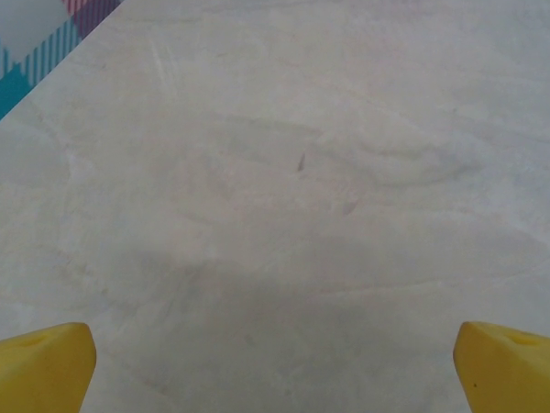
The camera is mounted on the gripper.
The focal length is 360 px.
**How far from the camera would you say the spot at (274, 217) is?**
Depth: 19.8 cm.

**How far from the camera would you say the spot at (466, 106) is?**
Depth: 24.6 cm.

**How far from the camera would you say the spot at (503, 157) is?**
Depth: 21.8 cm.

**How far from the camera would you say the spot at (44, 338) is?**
Depth: 7.8 cm.

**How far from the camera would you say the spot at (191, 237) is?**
Depth: 19.3 cm.

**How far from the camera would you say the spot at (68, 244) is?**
Depth: 19.3 cm.

